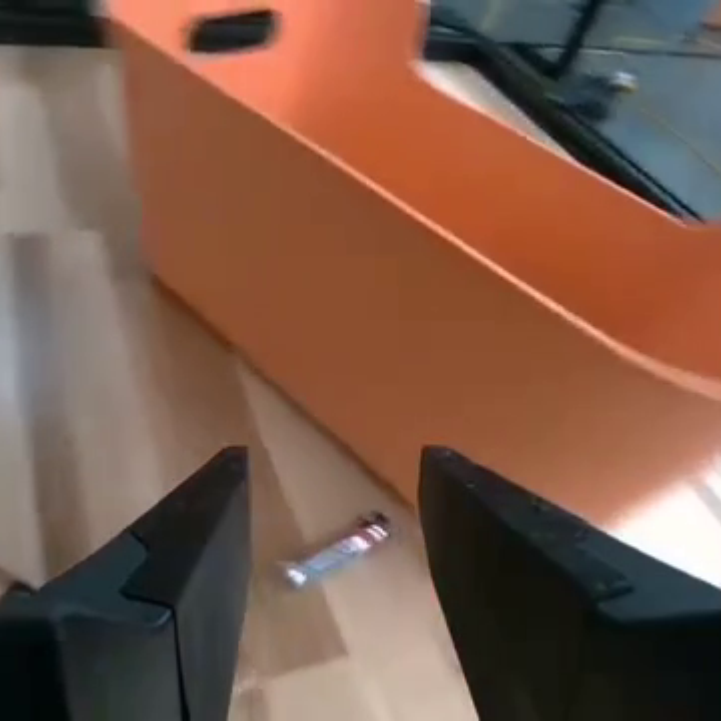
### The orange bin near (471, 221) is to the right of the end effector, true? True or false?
true

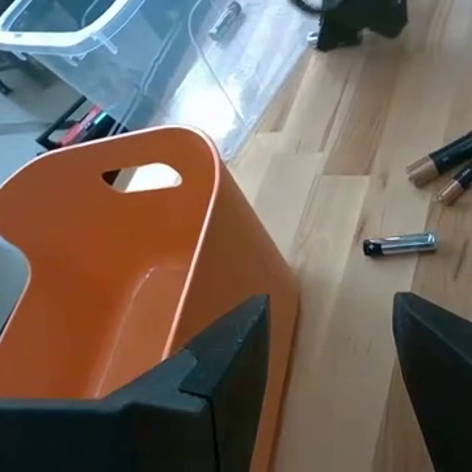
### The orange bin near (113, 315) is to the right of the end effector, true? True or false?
false

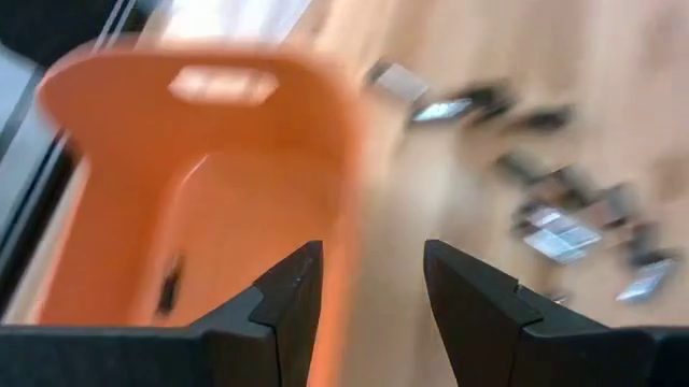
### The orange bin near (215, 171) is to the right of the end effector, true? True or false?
false

